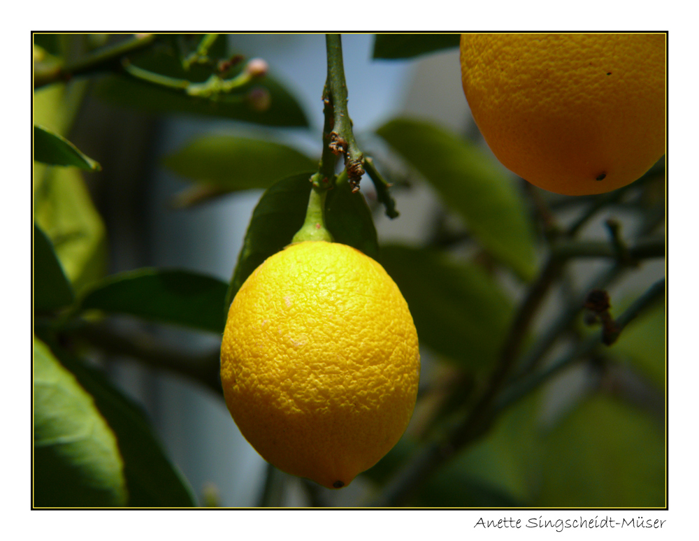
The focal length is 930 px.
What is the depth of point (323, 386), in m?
0.234
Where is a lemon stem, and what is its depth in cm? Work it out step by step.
Pixel: (340, 114)
Opposite edges: (328, 33), (352, 190)
Apparent size = √((352 - 328)² + (190 - 33)²) = 159 px
Actual size ≈ 4.3 cm
Depth = focal length × actual size / apparent size = 930 × 4.3 / 159 = 25.2 cm
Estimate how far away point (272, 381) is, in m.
0.237
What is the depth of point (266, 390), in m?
0.237
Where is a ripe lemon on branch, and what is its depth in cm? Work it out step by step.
Pixel: (319, 362)
Opposite edges: (311, 242), (330, 486)
Apparent size = √((330 - 311)² + (486 - 242)²) = 245 px
Actual size ≈ 6.2 cm
Depth = focal length × actual size / apparent size = 930 × 6.2 / 245 = 23.5 cm
